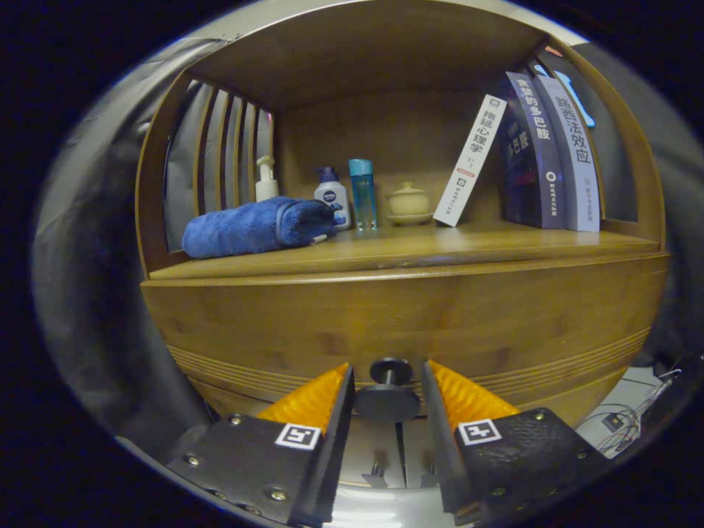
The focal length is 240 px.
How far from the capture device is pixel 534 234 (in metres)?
0.168

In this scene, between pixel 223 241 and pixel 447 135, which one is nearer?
pixel 223 241

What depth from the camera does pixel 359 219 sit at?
0.418 metres

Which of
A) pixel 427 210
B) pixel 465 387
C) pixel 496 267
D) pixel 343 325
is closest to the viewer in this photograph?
pixel 465 387

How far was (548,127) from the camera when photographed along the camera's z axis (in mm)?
164

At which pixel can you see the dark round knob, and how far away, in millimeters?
[389, 389], 103 millimeters

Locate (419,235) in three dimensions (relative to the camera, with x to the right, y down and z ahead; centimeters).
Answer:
(6.6, -3.3, 22.9)

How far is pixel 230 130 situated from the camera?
13.00 inches

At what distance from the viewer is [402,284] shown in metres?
0.123

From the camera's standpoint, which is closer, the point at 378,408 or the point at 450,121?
the point at 378,408

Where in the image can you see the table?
[427,246]

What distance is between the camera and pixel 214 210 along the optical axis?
32.7 centimetres

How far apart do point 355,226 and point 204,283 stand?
32.6cm

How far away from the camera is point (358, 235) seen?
1.033 feet

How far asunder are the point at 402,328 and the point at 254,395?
16.2 cm

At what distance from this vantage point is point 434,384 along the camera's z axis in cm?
10.2

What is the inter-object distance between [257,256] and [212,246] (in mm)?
75

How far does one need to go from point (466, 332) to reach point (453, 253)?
0.175 feet

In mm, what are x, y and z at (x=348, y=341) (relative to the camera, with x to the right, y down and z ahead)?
(-3, 54, 141)
